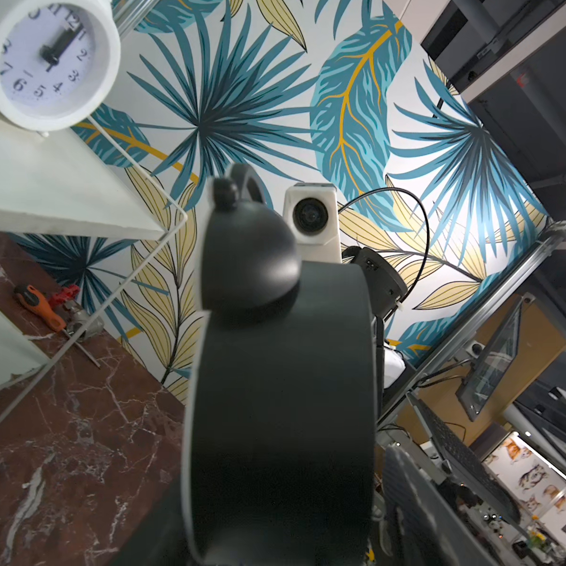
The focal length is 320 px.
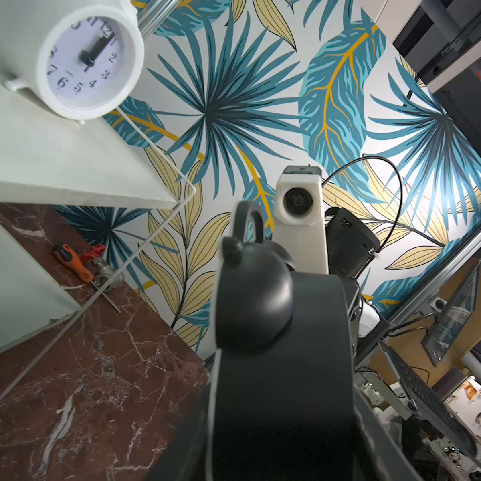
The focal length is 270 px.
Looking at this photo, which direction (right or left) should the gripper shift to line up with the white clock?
left

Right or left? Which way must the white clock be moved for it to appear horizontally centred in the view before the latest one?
right

